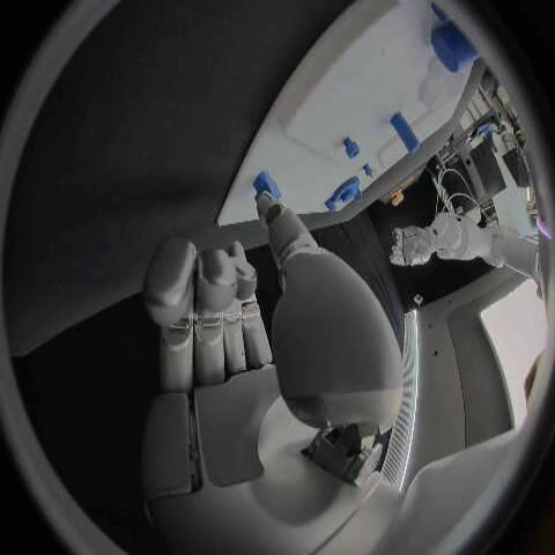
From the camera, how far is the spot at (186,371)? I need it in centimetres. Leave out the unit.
7.9
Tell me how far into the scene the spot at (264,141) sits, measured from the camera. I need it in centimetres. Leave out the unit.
10.5
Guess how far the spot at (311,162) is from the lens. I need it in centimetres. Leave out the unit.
15.5
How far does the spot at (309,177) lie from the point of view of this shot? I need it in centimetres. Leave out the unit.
18.3
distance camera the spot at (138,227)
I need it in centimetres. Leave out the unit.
10.4
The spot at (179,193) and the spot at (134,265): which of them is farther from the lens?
spot at (134,265)
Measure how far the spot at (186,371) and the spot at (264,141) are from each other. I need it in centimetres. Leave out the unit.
14.1
